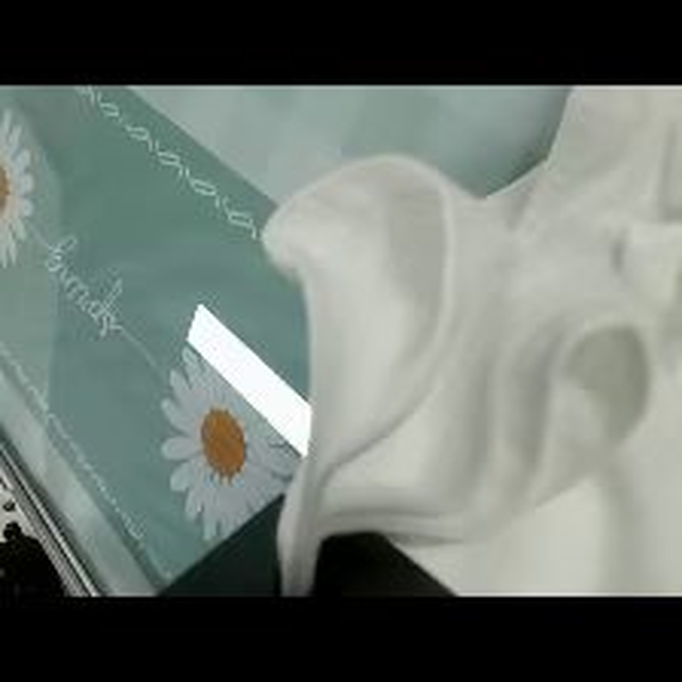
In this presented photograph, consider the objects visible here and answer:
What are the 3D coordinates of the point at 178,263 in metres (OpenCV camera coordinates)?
(-0.072, -0.071, 0.428)

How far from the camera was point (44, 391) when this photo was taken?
57.2cm

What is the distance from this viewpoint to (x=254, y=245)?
0.38 meters

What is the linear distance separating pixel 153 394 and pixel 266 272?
13.6 centimetres

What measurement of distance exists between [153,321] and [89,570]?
220 mm

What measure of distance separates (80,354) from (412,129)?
319mm

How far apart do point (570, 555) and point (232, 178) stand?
10.05 inches

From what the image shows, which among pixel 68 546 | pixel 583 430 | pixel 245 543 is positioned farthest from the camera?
pixel 68 546

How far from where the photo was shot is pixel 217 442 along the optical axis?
42.2 cm

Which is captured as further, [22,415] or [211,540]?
[22,415]

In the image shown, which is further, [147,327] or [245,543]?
[147,327]

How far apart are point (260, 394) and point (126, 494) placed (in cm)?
16.7

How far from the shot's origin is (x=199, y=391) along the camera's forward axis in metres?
0.43

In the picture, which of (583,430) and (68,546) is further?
(68,546)

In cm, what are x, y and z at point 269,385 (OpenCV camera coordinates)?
(-1.5, 0.3, 38.5)

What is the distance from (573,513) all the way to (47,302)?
0.43m

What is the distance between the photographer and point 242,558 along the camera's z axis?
5.84 inches

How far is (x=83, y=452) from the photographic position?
0.54 meters

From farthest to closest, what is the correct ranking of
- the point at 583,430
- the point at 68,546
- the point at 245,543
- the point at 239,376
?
1. the point at 68,546
2. the point at 239,376
3. the point at 583,430
4. the point at 245,543

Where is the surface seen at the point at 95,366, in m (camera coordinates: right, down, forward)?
(-0.146, -0.009, 0.511)

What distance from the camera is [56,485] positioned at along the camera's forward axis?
0.57 m

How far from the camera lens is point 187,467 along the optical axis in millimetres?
446

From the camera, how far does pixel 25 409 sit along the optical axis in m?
0.60
